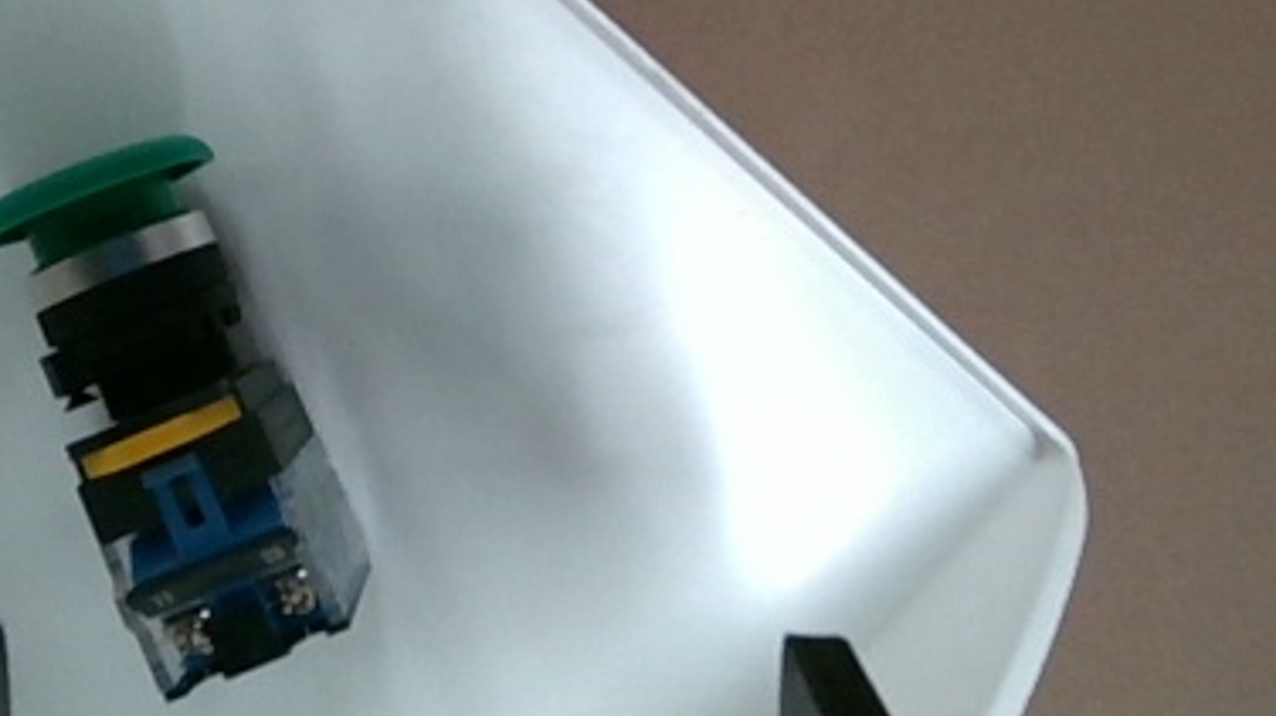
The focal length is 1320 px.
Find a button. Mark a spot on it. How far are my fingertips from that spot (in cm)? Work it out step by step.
Where the fingertips would meet: pixel (407, 666), depth ~ 16.4 cm
Button: pixel (164, 405), depth ~ 18.7 cm
Ahead = object depth - fingertip depth = 18.7 - 16.4 = 2.3 cm
Right of the fingertips ~ -3.6 cm
Down from the fingertips ~ -2.9 cm
Total distance = sqrt(ahead**2 + right**2 + down**2) = sqrt(2.3**2 + (-3.6)**2 + (-2.9)**2) = 5.2 cm
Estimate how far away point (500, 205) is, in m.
0.225
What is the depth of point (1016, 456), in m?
0.223
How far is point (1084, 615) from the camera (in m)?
0.290
